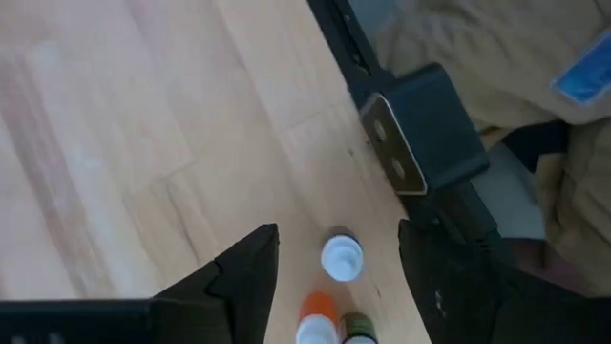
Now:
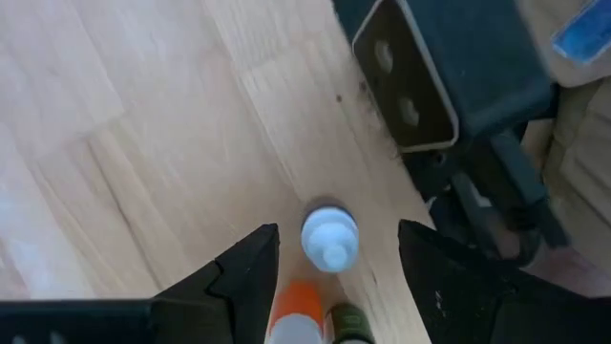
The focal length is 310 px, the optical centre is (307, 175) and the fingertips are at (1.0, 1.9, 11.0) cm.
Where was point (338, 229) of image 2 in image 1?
[348, 251]
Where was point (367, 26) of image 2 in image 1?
[368, 110]
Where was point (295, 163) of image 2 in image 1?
[317, 201]
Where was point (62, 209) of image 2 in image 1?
[145, 233]
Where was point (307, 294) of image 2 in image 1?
[326, 301]
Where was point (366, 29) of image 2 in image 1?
[368, 111]
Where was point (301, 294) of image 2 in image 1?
[321, 300]
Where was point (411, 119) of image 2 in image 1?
[400, 173]
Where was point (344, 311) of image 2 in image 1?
[354, 317]
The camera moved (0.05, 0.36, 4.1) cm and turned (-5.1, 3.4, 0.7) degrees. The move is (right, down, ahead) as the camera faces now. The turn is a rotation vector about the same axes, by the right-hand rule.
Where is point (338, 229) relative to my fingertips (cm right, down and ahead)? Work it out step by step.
In image 1: (348, 251)
Lens distortion: small
Corrected for the turn = (348, 251) rotated by (5.1, -3.4, -0.7) degrees = (330, 222)
Shift in x = 330 − 338 = -8 px, too small to triangulate
Depth ≈ 9.7 cm
Right of the camera = (x − centre x) × depth ÷ focal length = (338 − 307) × 9.7 ÷ 310 = 1.0 cm
Down from the camera = (y − centre y) × depth ÷ focal length = (229 − 175) × 9.7 ÷ 310 = 1.7 cm
Offset = (right, down, depth) − fingertips = (1.0, 1.7, 9.7) − (1.0, 1.9, 11.0) = (0.0, -0.2, -1.3) cm
Would closing now pinch that exact spot? yes
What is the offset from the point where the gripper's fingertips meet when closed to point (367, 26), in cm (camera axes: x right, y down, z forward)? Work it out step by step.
In image 1: (368, 110)
Lens distortion: small
Corrected for the turn = (368, 110) rotated by (5.1, -3.4, -0.7) degrees = (349, 81)
Shift in y = 81 − 26 = 55 px
Pixels from centre = 81 − 175 = -94 px
Depth = (focal length × move down − pixels from centre × move ahead) ÷ shift = (310 × 0.36 − (-94) × 4.1) ÷ 55 = (111.6 − (-385.4)) ÷ 55 = 497 ÷ 55 = 9.0 cm
Right of the camera = (x − centre x) × depth ÷ focal length = (367 − 307) × 9.0 ÷ 310 = 1.7 cm
Down from the camera = (y − centre y) × depth ÷ focal length = (26 − 175) × 9.0 ÷ 310 = -4.3 cm
Offset = (right, down, depth) − fingertips = (1.7, -4.3, 9.0) − (1.0, 1.9, 11.0) = (0.7, -6.2, -2.0) cm
Would closing now pinch that exact spot? no
